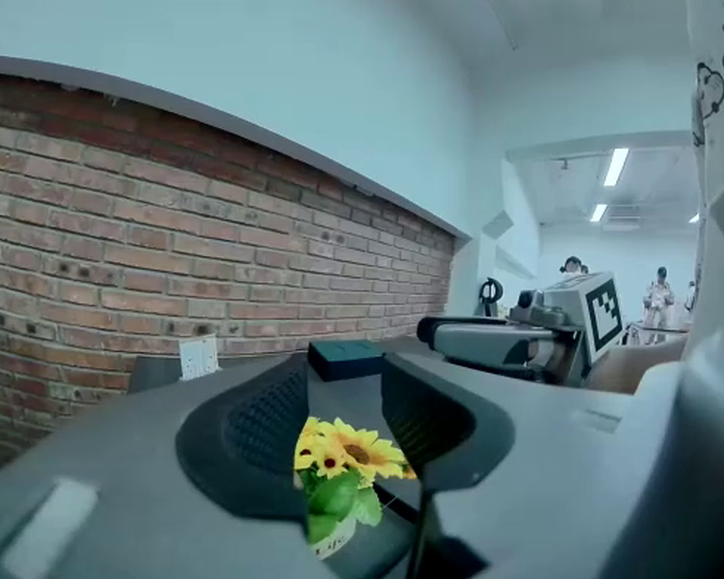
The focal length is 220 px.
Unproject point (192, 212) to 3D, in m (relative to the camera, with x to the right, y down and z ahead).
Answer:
(-0.461, -0.196, 0.483)

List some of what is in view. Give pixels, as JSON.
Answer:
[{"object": "potted flower", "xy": [342, 457]}]

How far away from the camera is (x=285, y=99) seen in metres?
0.450

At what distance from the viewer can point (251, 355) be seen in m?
0.706

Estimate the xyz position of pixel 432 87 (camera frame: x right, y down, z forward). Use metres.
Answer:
(0.444, -1.138, 0.952)

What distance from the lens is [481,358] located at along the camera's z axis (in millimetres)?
135

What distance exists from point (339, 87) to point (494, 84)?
1.949m

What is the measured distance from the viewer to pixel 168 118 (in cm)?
35.5

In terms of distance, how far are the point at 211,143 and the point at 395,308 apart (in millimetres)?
1101

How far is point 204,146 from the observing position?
0.449m

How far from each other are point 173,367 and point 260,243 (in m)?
0.437

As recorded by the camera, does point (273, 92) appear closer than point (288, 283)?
Yes

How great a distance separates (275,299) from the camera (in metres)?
0.723

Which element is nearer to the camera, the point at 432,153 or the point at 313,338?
the point at 313,338

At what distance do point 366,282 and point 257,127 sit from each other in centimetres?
74.6

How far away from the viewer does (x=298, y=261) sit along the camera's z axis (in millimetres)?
752

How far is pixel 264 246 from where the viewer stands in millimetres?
655

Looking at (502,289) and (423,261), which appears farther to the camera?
(502,289)
